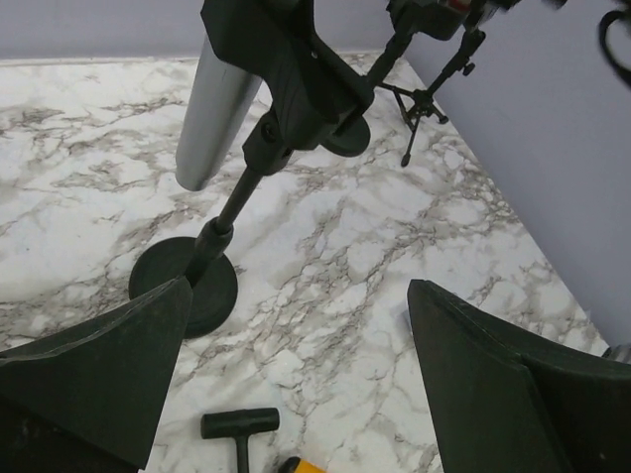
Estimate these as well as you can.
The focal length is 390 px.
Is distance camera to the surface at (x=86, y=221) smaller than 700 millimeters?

yes

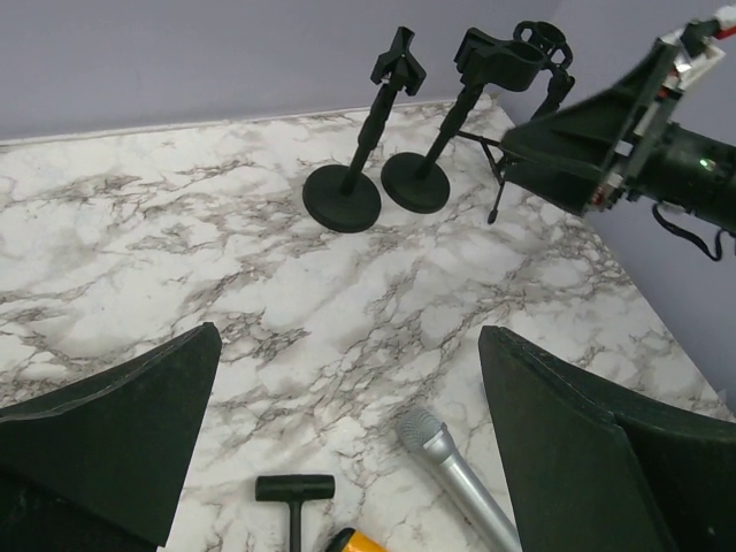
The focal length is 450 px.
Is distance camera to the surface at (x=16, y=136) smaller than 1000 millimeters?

yes

